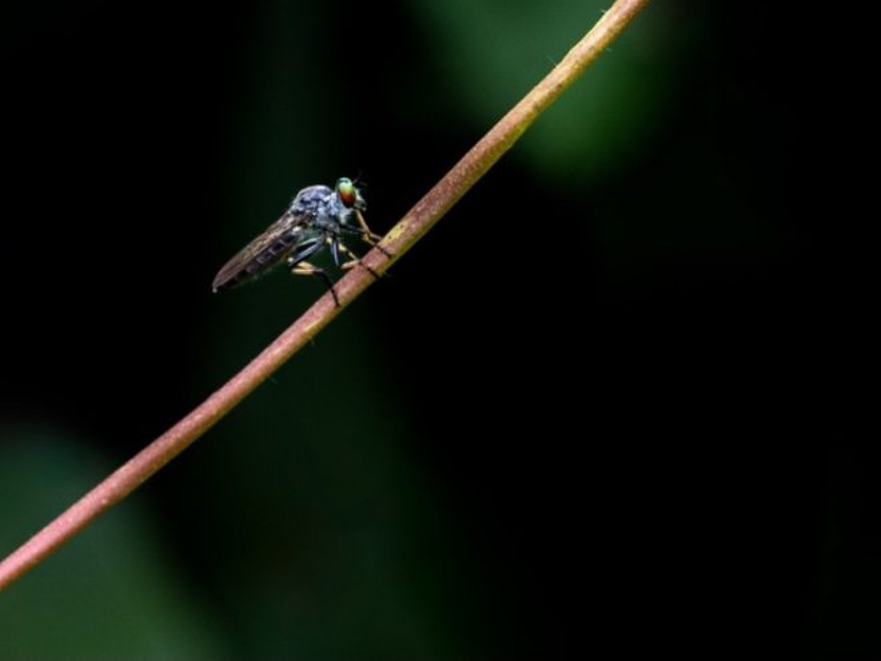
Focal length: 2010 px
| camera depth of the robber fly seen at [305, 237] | 0.139 m. |
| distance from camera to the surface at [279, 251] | 0.140 m. |
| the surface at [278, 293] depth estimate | 0.149 m. |
